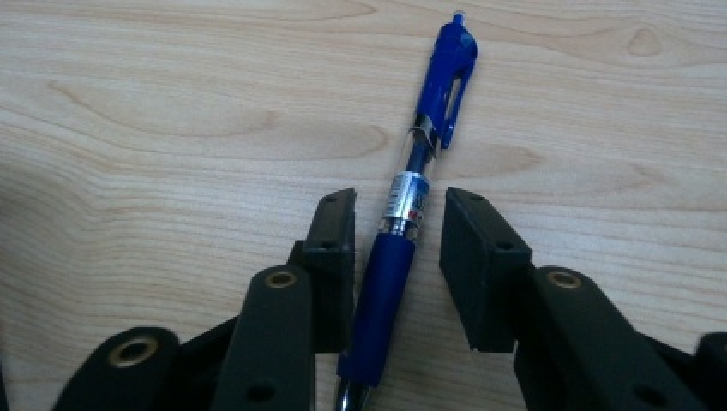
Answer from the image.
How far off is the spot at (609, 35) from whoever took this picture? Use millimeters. Looks like 143 millimeters.
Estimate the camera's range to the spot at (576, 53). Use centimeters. I'd say 14.0 centimeters.
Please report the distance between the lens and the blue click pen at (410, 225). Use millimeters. Roughly 106 millimeters.
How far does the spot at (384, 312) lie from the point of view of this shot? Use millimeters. Around 97 millimeters.
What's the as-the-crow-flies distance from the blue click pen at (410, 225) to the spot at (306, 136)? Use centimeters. I'd say 5.2 centimeters.
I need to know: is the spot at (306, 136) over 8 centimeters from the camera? Yep
